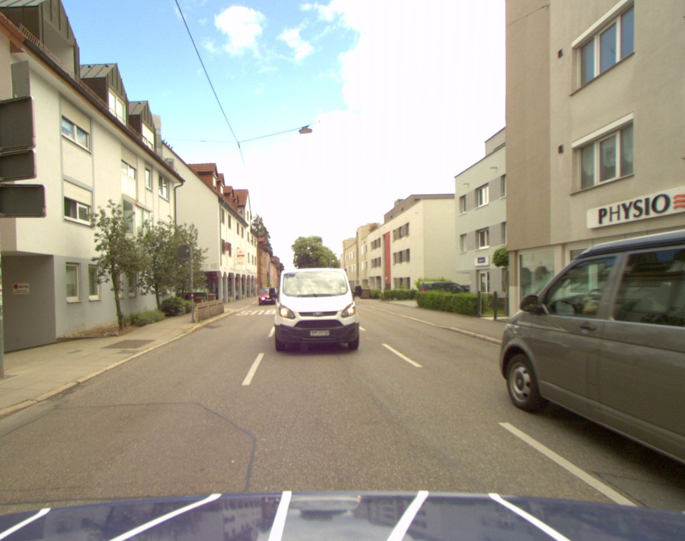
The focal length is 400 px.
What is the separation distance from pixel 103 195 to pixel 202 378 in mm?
12057

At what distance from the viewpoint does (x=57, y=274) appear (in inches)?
468

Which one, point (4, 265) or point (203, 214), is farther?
point (203, 214)

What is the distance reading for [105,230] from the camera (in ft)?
50.2

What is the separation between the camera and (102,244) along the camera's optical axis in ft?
49.1

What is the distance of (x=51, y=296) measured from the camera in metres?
11.6

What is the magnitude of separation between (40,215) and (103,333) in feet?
28.5

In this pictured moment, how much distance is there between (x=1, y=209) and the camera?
641cm

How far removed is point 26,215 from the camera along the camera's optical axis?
6513 mm

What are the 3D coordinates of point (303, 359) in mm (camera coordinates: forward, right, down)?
(8804, -1128, 1991)

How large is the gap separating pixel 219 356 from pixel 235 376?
8.01ft

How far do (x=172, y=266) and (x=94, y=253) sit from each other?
4.06 metres

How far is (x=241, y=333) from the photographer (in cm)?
1391

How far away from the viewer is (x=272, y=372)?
7.58m

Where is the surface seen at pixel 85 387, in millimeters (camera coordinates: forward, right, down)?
(6500, -4799, 2096)

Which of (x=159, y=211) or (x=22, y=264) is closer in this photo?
(x=22, y=264)

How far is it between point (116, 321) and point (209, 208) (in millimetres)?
18988

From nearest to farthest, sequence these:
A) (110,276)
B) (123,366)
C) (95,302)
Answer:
(123,366), (95,302), (110,276)

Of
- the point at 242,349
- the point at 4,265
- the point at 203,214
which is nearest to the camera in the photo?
the point at 242,349

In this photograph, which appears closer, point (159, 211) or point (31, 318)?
point (31, 318)

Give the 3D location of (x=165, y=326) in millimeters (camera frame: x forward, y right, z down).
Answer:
(14961, -7434, 2246)

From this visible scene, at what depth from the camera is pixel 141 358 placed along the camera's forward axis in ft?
29.9

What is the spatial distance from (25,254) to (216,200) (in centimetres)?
2362
